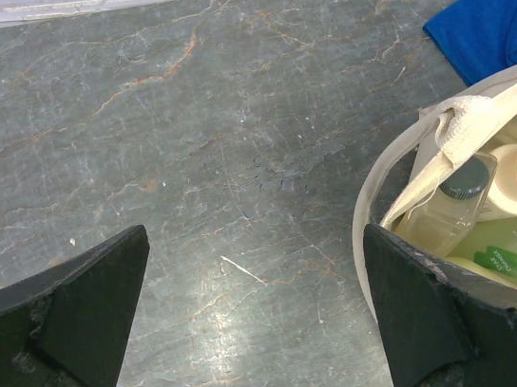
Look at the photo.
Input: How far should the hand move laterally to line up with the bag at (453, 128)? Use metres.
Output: 0.108 meters to the right
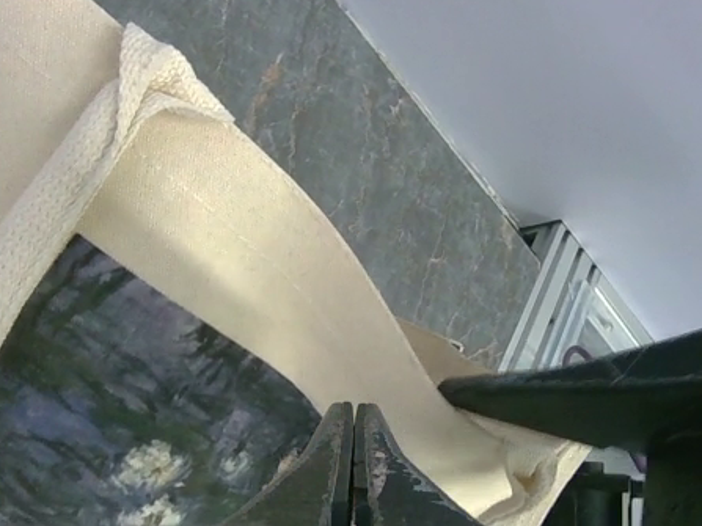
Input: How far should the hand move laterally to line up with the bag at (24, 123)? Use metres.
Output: 0.099 meters to the left
